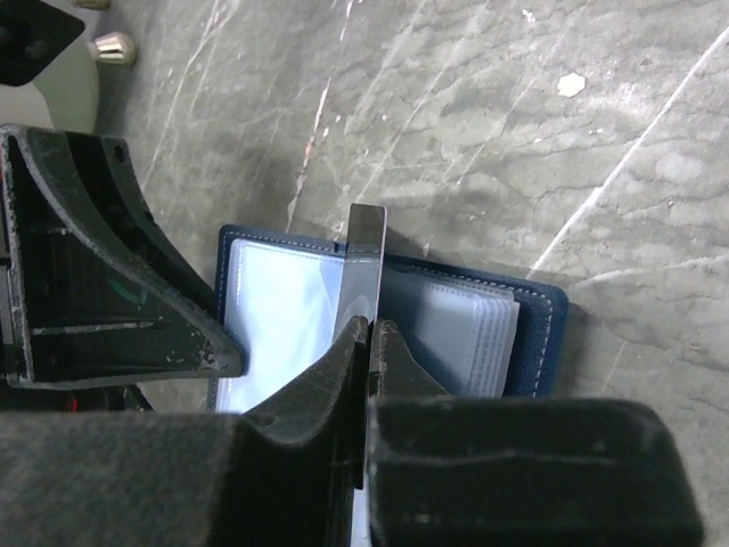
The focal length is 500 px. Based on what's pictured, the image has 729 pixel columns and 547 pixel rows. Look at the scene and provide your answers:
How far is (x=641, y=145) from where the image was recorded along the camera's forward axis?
12.3 centimetres

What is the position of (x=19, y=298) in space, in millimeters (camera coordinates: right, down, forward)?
(-128, 9, 191)

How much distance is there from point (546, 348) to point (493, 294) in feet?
0.065

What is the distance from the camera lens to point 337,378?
97 mm

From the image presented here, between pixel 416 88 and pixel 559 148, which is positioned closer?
pixel 559 148

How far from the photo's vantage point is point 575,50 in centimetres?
13.8

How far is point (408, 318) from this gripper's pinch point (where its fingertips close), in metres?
0.011

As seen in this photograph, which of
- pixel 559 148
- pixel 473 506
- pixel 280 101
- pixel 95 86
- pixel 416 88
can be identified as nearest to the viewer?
pixel 473 506

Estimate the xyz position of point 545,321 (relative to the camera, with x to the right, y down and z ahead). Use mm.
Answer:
(48, 13, 128)

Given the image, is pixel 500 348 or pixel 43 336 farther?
pixel 43 336

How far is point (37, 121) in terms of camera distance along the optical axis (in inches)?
8.74

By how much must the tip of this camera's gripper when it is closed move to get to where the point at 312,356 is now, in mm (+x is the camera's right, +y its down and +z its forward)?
(-23, 14, 44)

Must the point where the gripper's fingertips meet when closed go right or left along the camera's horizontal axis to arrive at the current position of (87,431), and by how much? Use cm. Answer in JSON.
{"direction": "left", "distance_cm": 2.2}

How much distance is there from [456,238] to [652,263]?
0.061 meters

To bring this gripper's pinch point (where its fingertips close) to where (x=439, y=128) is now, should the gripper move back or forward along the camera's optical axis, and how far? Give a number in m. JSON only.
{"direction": "forward", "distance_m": 0.024}

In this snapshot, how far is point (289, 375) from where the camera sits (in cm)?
20.1

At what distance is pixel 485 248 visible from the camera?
6.07 inches

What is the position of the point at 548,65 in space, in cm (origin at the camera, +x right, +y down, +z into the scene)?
(5.5, -6.2, 14.4)

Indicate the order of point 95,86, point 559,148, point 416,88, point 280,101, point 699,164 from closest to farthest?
point 699,164
point 559,148
point 416,88
point 280,101
point 95,86

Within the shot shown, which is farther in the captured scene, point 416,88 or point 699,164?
point 416,88

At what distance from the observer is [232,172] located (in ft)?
0.914

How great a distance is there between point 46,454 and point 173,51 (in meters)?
0.386

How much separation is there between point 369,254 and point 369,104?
7.5cm

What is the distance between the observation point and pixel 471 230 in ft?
0.521

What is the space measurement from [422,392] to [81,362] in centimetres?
17.7

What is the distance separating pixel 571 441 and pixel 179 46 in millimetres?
390

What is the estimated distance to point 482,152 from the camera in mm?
159
